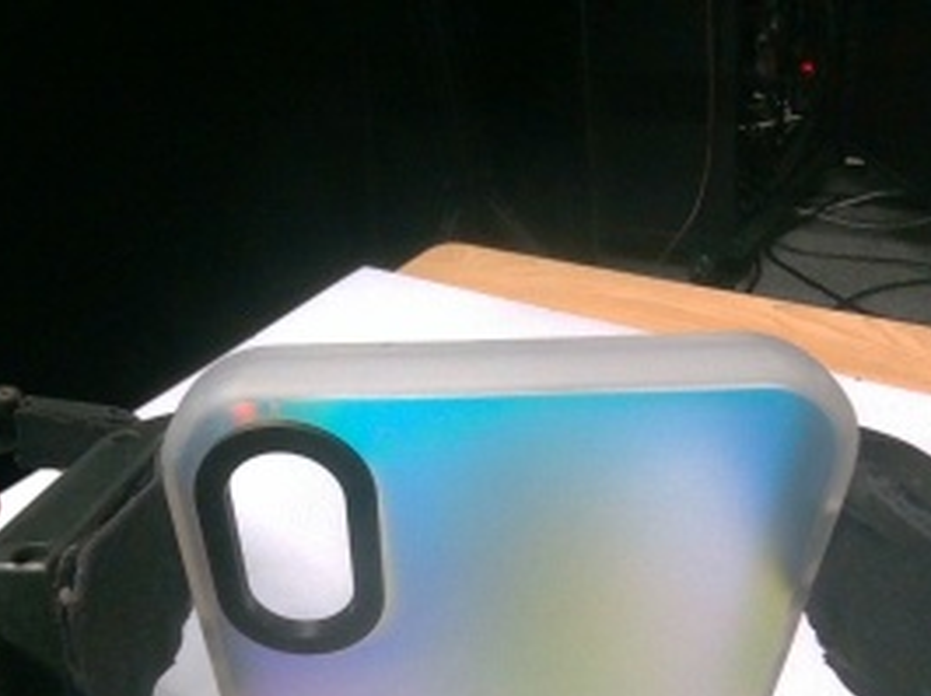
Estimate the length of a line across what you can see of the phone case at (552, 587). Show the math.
Physical size ≈ 6.2 cm
Edges: (192, 593), (808, 583)
Size in the image = √((808 - 192)² + (593 - 583)²) = 616 px
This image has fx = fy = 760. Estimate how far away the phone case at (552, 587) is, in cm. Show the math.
Depth = focal length × physical size / size in the image = 760 × 6.2 / 616 = 7.6 cm
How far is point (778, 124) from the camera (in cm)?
162.3
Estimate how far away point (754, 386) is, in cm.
6.6
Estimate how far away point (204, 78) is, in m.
1.13
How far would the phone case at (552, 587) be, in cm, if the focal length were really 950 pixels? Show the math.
Depth = focal length × physical size / size in the image = 950 × 6.2 / 616 = 9.6 cm
